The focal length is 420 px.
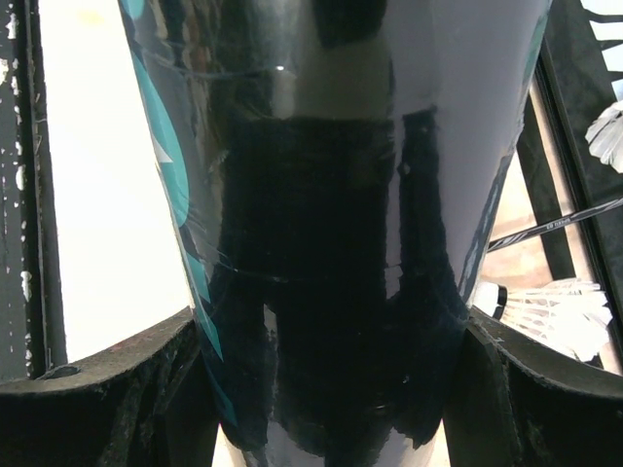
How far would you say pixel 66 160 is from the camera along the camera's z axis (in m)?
0.270

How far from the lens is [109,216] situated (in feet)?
0.888

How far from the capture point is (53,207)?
267mm

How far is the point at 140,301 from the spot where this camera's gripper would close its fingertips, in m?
0.167

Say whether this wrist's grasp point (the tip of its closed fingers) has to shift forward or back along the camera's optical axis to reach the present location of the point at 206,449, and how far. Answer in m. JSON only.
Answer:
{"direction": "back", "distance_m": 0.031}

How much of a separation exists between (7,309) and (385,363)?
10.33 inches

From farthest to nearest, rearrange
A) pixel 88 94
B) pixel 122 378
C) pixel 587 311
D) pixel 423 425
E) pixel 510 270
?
pixel 510 270, pixel 88 94, pixel 587 311, pixel 423 425, pixel 122 378

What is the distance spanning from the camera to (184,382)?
0.325ft

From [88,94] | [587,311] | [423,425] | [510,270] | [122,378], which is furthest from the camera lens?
[510,270]

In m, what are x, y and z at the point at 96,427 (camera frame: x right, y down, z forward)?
(-0.033, 0.030, 0.066)

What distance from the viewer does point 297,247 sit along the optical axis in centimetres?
6.2

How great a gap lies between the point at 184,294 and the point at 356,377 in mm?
216

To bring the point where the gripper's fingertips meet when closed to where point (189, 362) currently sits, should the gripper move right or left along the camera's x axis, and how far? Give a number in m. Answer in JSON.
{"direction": "left", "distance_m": 0.038}

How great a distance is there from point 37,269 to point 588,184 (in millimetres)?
389

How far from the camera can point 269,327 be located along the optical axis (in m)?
0.072

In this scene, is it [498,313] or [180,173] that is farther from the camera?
[498,313]

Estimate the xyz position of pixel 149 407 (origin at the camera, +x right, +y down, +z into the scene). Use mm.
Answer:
(-31, 34, 84)

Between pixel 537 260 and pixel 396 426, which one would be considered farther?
pixel 537 260

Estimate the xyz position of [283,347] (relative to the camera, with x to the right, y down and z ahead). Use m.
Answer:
(-0.005, 0.020, 0.074)

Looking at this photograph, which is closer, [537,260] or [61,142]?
[61,142]

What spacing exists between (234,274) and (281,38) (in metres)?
0.037

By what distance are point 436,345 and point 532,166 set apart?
0.281 meters

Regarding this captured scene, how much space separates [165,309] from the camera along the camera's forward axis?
270 mm

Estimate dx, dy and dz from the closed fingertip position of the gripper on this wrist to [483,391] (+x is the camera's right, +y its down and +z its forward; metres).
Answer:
(0.030, 0.014, -0.057)

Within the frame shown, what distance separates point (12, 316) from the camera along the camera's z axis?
25.7cm

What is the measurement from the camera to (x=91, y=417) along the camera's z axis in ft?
0.214

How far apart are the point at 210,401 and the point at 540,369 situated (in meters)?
0.085
